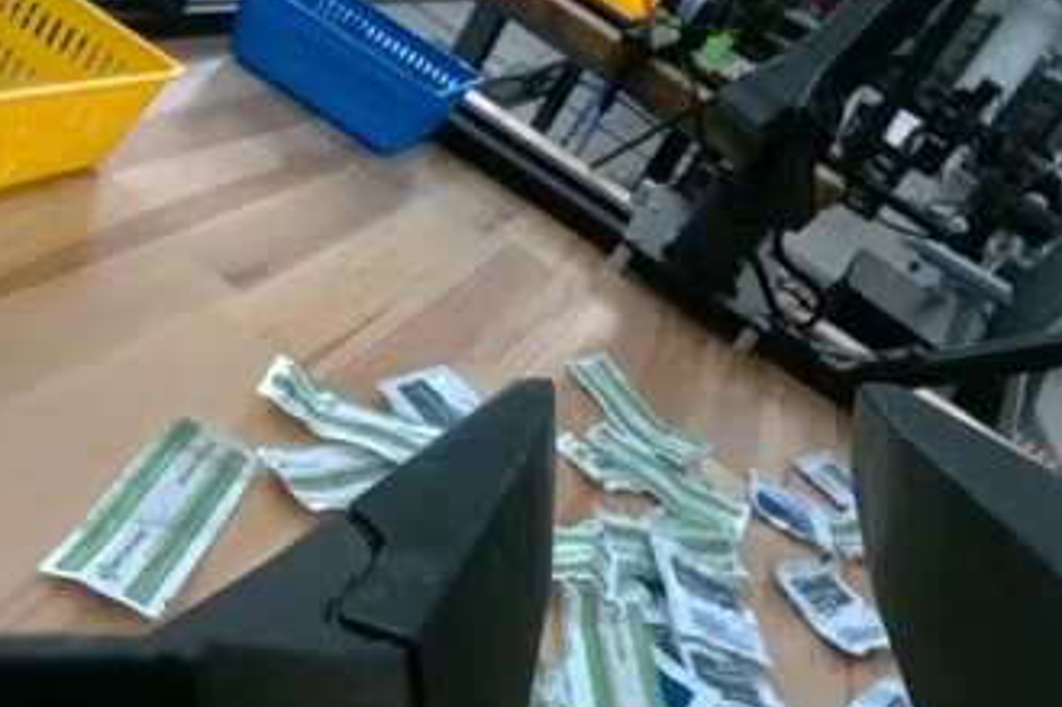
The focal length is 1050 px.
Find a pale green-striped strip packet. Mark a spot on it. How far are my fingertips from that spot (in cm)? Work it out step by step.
Where the fingertips would meet: at (707, 441), depth ≈ 11.0 cm
Pale green-striped strip packet: at (133, 550), depth ≈ 30.2 cm
Forward = object depth − fingertip depth = 30.2 − 11.0 = 19.2 cm
Right of the fingertips ≈ -14.8 cm
Down from the fingertips ≈ 6.6 cm
Total distance = √(forward² + right² + down²) = √(19.2² + (-14.8)² + 6.6²) = 25.1 cm
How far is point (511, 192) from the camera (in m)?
0.760
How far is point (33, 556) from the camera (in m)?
0.282
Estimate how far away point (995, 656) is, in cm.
7.4
